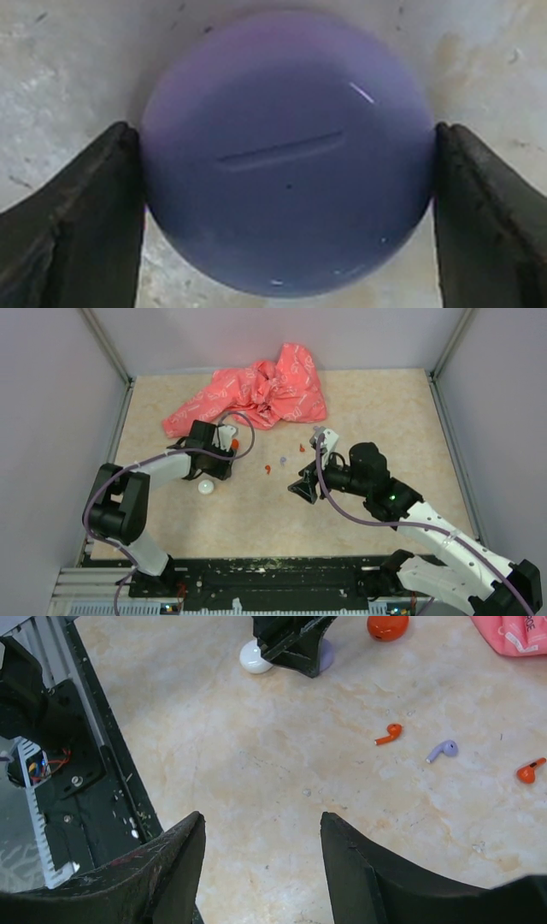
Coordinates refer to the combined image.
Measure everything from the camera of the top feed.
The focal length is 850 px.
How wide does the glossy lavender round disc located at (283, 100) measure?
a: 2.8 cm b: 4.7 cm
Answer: b
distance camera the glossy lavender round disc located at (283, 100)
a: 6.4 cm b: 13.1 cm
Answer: b
